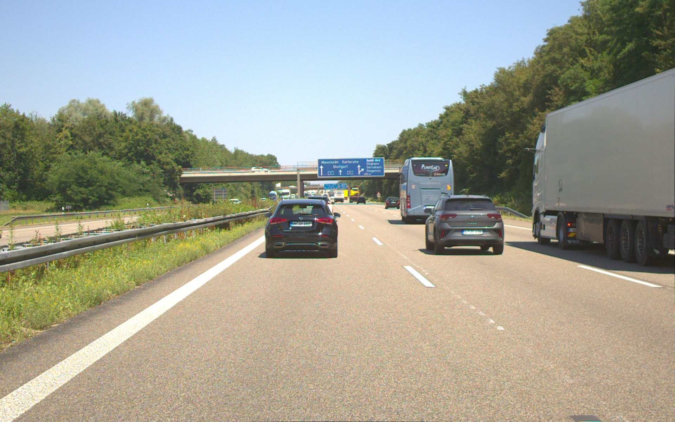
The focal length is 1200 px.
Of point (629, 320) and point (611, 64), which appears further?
point (611, 64)

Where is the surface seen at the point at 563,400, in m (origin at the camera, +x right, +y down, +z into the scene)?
(1.73, 1.46, 9.12)

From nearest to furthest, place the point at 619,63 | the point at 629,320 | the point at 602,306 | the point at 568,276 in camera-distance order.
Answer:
the point at 629,320, the point at 602,306, the point at 568,276, the point at 619,63

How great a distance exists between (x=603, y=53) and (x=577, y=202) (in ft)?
160

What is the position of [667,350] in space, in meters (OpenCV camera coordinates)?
(3.30, 1.42, 11.99)

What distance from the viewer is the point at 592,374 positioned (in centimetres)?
1033

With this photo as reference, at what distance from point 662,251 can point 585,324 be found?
1152 centimetres

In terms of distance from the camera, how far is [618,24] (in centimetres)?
6718

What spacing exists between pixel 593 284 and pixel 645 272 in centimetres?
355

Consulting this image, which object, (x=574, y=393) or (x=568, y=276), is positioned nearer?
(x=574, y=393)

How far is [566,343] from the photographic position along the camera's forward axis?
12557mm

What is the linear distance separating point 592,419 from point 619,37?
70.8 meters

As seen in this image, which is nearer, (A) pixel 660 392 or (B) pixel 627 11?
(A) pixel 660 392

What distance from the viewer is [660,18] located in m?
65.6

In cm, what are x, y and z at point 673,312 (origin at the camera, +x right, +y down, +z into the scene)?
(440, 137, 1566)

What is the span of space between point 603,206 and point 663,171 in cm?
533

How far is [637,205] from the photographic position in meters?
26.8

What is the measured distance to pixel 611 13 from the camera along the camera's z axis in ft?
259

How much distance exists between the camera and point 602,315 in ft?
51.0

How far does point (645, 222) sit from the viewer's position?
87.3 feet

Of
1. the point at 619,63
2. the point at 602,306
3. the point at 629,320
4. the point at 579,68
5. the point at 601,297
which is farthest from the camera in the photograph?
the point at 579,68

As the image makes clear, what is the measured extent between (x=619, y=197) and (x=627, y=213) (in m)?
0.89

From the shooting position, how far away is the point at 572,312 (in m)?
15.9
